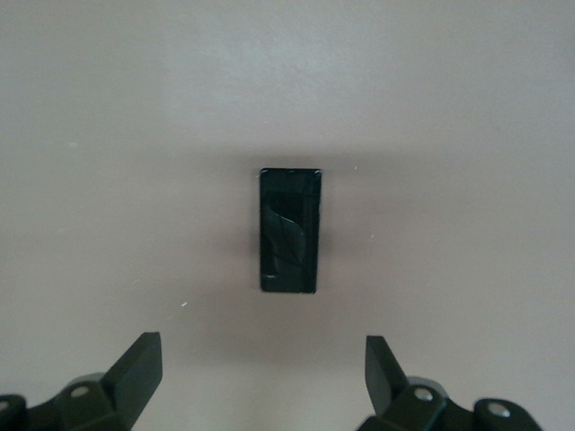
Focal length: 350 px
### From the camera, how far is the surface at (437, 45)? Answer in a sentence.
The camera is 0.363 metres from the surface at (437, 45).

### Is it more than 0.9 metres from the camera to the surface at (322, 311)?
No

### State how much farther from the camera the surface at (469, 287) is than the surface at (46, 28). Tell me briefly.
Looks like 0.092 metres.

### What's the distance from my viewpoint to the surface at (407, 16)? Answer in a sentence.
I'd say 0.355 metres.

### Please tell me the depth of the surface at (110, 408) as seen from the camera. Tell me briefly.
Roughly 0.107 metres.

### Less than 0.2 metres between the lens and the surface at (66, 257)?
No

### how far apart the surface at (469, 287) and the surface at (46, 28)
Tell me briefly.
0.570 metres or so.

